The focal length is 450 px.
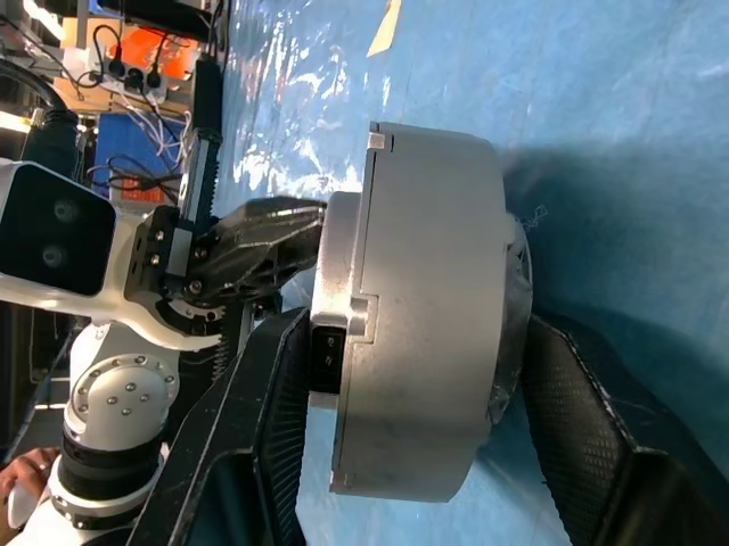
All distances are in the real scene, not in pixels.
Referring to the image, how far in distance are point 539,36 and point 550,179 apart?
0.04 m

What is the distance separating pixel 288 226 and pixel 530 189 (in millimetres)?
67

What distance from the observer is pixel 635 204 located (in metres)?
0.09

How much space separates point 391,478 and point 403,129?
0.07 m

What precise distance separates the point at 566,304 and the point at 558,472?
0.04 metres

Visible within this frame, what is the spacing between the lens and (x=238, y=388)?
71 millimetres

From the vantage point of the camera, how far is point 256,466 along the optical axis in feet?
0.20

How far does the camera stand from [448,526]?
127 mm

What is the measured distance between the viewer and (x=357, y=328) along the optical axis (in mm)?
78

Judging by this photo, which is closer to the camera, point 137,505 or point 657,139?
point 657,139

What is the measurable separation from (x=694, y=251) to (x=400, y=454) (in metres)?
0.07

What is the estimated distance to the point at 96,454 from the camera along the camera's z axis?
264mm

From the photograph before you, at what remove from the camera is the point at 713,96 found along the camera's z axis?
0.261 feet

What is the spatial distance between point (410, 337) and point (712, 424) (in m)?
0.05

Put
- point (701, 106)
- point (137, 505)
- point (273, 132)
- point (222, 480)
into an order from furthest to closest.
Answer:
point (273, 132), point (137, 505), point (701, 106), point (222, 480)

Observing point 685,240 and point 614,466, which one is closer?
point 614,466

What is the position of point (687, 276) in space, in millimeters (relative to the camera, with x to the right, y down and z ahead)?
(60, 0, 81)

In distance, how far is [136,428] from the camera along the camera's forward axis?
26.8 centimetres

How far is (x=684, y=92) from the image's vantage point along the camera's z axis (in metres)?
0.08

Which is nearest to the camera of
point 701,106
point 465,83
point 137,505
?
point 701,106

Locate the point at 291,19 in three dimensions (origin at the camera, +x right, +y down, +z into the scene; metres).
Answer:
(-0.052, -0.200, 0.343)

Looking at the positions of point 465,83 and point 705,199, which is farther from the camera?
point 465,83

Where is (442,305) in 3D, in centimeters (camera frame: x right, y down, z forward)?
(1.5, 0.5, 7.7)
